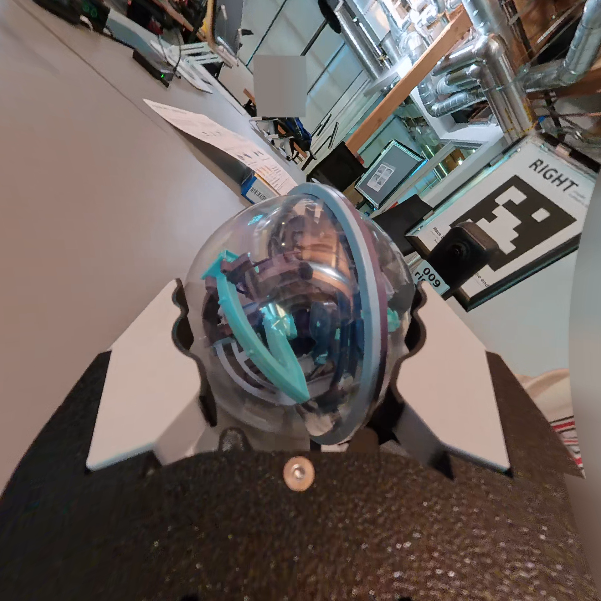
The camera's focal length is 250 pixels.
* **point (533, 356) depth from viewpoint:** 2111 mm.
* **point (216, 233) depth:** 150 mm.
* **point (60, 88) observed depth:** 291 mm.
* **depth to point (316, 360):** 124 mm.
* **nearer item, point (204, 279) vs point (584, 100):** Point (204, 279).
